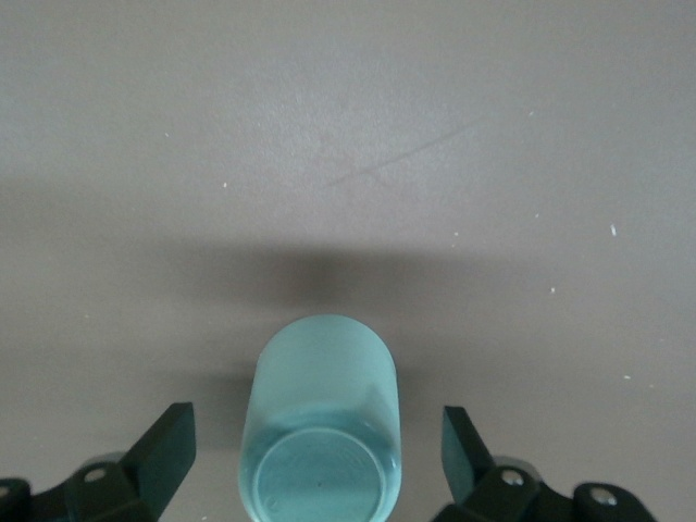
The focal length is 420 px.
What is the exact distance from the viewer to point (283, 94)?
20.4 centimetres

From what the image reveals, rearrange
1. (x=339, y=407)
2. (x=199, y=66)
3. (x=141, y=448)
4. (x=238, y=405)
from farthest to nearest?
(x=238, y=405), (x=199, y=66), (x=339, y=407), (x=141, y=448)

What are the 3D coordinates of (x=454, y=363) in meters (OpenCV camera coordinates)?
(0.055, 0.053, 0.222)

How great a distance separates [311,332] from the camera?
20.2 centimetres

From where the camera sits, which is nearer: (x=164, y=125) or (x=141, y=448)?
(x=141, y=448)

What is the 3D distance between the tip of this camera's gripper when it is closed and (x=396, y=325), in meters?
0.071

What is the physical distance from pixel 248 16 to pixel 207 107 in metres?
0.047

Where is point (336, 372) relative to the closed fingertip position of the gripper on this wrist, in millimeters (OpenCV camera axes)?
(5, -17, 1)

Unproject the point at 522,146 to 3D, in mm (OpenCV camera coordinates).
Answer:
(85, -58, 207)

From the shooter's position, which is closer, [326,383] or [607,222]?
[326,383]

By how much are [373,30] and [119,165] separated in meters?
0.141

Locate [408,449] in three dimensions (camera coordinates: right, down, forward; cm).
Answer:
(3.1, 10.2, 22.8)

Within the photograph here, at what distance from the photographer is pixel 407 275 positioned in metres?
0.216

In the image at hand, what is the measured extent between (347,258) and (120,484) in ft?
0.448

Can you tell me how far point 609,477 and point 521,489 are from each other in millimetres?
179

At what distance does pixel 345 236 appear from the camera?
0.213 metres

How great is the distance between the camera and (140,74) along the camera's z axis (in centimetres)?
20.2

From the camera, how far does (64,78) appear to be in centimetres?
20.2

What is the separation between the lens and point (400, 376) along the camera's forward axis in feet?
0.732

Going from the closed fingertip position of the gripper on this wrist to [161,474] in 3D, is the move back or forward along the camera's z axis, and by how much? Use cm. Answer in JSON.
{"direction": "back", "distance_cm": 4.1}

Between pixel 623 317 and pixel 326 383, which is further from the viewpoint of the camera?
pixel 623 317

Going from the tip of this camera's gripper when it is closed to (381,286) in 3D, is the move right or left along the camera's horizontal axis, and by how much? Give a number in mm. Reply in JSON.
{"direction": "right", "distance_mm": 26}

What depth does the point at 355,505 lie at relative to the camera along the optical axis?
140 millimetres

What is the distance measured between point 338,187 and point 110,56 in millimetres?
127

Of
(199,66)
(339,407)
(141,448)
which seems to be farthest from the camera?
(199,66)

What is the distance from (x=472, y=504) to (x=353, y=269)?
134mm

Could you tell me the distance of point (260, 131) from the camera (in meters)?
0.206
